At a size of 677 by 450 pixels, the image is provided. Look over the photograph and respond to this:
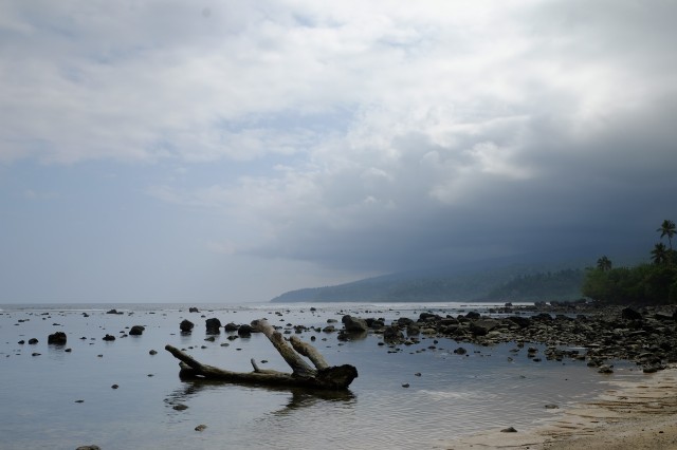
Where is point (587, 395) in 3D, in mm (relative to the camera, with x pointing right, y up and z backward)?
(10533, -7224, -23438)

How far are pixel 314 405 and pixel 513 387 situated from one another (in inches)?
389

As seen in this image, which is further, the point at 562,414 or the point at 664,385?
the point at 664,385

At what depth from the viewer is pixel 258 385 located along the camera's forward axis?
28516 millimetres

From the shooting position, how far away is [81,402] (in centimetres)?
2353

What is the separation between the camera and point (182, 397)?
81.7 feet

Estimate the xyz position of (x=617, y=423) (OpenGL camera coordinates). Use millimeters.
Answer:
(8855, -6301, -17609)

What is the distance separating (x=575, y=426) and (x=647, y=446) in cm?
476

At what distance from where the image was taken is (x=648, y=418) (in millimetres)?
17375

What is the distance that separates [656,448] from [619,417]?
631 centimetres

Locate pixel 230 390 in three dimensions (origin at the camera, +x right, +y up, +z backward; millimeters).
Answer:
(-5288, -8073, -27031)

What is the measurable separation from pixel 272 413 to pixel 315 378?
5690mm

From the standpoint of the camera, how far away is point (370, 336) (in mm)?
63656

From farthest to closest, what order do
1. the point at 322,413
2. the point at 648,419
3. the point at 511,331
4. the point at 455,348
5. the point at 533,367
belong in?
the point at 511,331
the point at 455,348
the point at 533,367
the point at 322,413
the point at 648,419

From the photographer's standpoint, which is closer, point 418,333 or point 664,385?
point 664,385

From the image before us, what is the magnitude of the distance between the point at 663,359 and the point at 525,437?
915 inches

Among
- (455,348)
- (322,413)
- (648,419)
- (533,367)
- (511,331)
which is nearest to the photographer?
(648,419)

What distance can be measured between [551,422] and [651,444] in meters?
5.57

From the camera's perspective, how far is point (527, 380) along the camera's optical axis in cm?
2816

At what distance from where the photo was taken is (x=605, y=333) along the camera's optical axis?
54094 millimetres

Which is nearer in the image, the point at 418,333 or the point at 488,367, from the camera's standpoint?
the point at 488,367

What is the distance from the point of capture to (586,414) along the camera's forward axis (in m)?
19.4

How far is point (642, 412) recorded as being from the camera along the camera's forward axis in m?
19.1
